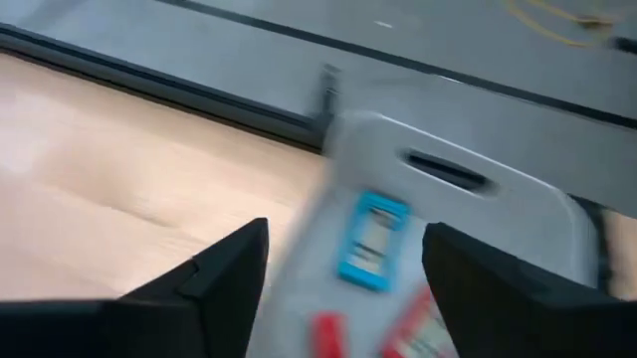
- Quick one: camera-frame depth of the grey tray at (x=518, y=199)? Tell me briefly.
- About 0.185 meters from the camera.
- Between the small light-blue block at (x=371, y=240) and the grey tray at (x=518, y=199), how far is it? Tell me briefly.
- Looks like 0.091 meters.
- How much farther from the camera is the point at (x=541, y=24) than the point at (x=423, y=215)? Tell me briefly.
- Close to 1.376 meters.
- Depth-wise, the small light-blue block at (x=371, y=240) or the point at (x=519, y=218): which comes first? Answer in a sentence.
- That would be the point at (x=519, y=218).
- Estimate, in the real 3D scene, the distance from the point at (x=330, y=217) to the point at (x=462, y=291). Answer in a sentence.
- That's roughly 0.162 meters.
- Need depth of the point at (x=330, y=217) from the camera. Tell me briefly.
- 0.241 meters or so.
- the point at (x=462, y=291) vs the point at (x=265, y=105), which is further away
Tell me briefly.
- Probably the point at (x=265, y=105).
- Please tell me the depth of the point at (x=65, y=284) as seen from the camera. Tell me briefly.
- Maybe 0.205 meters.
